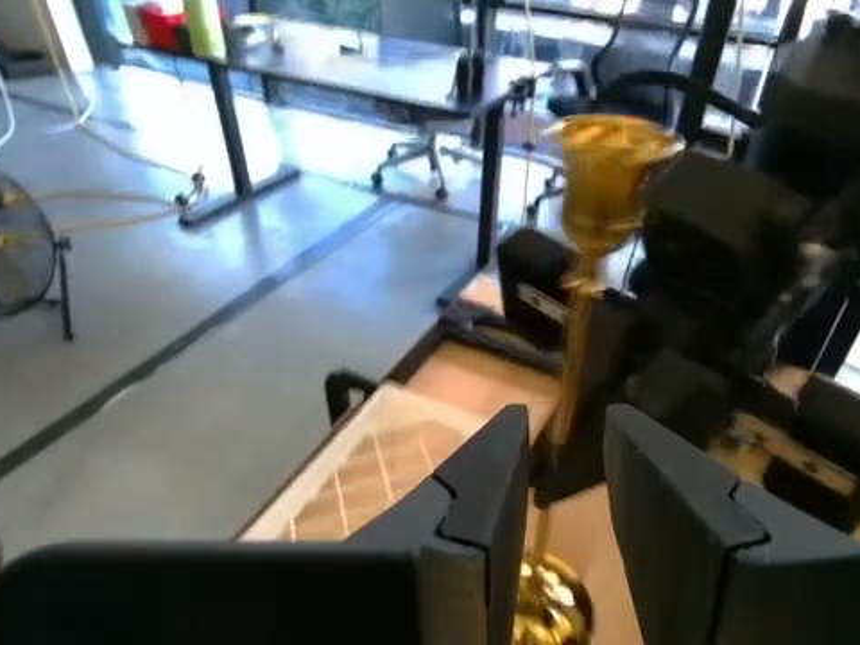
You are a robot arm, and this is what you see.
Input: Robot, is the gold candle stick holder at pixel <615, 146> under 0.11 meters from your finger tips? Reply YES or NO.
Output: YES
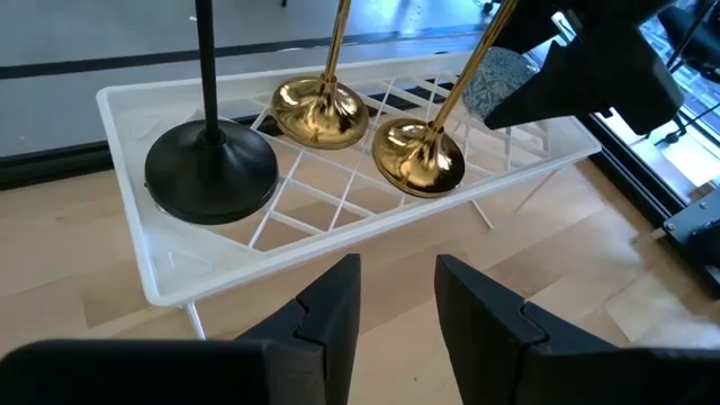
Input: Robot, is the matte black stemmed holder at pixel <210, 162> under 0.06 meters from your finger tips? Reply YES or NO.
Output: NO
